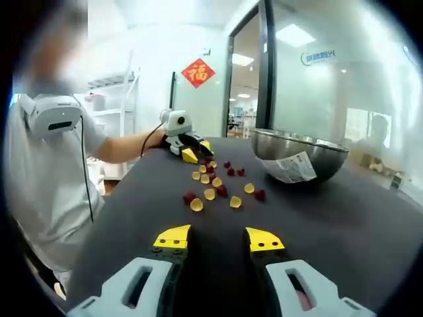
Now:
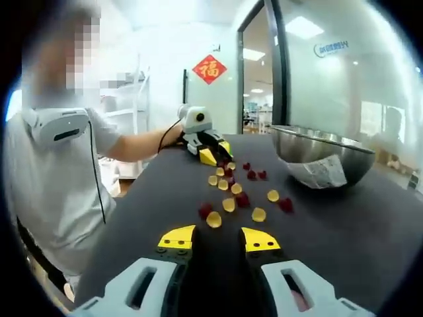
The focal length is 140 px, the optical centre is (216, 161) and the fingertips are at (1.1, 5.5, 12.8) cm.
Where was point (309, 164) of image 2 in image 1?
[281, 160]
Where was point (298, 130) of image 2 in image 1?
[276, 132]
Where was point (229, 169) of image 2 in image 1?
[211, 167]
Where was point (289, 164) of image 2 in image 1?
[264, 161]
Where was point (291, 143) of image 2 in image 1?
[268, 144]
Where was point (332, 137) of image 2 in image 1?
[308, 139]
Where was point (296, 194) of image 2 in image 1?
[271, 188]
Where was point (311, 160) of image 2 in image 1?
[283, 157]
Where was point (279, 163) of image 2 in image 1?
[257, 161]
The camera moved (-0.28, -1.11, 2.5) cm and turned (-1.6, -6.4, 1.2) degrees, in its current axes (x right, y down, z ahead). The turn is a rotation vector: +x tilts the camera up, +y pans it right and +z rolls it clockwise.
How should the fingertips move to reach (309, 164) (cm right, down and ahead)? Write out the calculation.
Match in image 1: (281, 160)
Lens distortion: noticeable, but triangulation still works here
Without the rotation = (281, 160) rotated by (1.6, 6.4, -1.2) degrees = (301, 154)
Parallax in y = 154 - 164 = -10 px
Pixels from centre = 154 - 161 = -7 px
Depth = (focal length * move down - pixels from centre * move ahead) / parallax = (140 * (-1.11) - (-7) * 2.5) / (-10) = (-155.4 - (-17.5)) / (-10) = -137.9 / (-10) = 13.8 cm
Right of the camera ~ 11.0 cm
Down from the camera ~ 0.3 cm
From the fingertips = (right, down, depth) - fingertips = (11.0, 0.3, 13.8) - (1.1, 5.5, 12.8) = (9.9, -5.2, 1.0) cm
Between the fingers? no
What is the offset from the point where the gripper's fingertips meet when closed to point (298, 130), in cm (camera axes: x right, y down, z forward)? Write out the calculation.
Match in image 1: (276, 132)
Lens distortion: too large to triangulate
Depth ~ 24.5 cm
Right of the camera ~ 16.7 cm
Down from the camera ~ -6.4 cm
From the fingertips = (right, down, depth) - fingertips = (16.7, -6.4, 24.5) - (1.1, 5.5, 12.8) = (15.6, -11.9, 11.7) cm
Between the fingers? no
